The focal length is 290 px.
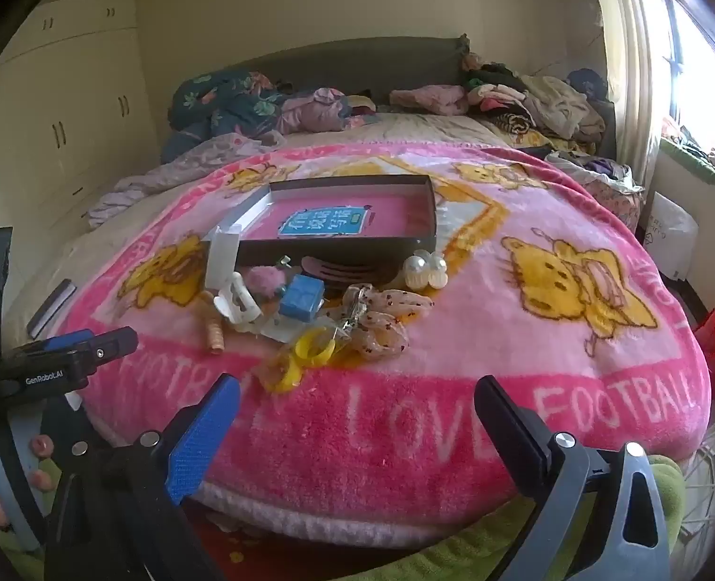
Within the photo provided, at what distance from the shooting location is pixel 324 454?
18.7cm

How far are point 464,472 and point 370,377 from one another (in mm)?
106

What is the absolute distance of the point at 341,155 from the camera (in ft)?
2.434

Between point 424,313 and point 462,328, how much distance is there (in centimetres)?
4.0

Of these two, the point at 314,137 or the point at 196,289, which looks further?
the point at 314,137

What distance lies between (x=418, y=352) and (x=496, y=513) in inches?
5.82

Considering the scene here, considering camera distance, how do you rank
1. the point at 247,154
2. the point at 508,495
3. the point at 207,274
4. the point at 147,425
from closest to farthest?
1. the point at 508,495
2. the point at 147,425
3. the point at 207,274
4. the point at 247,154

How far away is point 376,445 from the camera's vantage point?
18.7cm

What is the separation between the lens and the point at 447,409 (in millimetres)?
196

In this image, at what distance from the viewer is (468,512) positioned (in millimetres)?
151

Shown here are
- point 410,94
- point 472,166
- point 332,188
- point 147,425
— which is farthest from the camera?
point 410,94

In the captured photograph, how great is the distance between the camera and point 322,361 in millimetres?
221

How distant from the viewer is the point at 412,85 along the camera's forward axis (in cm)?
165.0

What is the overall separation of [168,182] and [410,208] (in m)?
0.986

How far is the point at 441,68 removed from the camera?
60.82 inches

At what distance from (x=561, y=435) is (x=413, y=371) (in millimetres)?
164

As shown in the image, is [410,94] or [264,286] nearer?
[264,286]

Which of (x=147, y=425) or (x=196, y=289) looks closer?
(x=147, y=425)

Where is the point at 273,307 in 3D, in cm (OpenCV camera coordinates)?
(-8.7, 1.8, 29.6)

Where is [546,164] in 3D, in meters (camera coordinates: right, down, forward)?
(0.471, -0.320, 0.564)

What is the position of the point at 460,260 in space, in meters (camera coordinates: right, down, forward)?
(0.120, -0.035, 0.321)

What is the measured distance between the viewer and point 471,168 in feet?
1.988

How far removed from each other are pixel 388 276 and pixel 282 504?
0.780 feet
